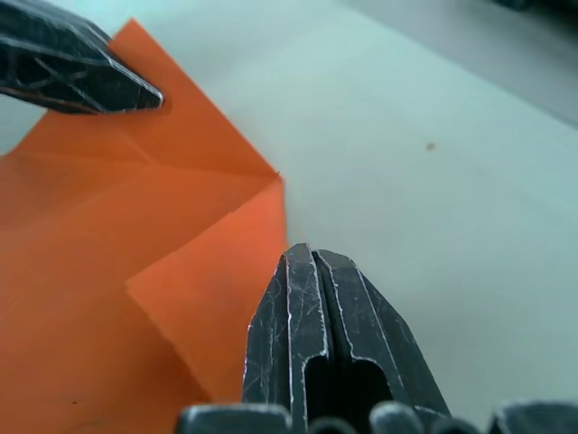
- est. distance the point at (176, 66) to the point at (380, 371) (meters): 0.117
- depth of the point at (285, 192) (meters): 0.131
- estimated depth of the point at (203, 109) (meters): 0.128
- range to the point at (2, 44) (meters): 0.099
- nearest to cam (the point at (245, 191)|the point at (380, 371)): point at (380, 371)
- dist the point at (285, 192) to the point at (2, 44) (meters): 0.095
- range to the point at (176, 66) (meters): 0.124
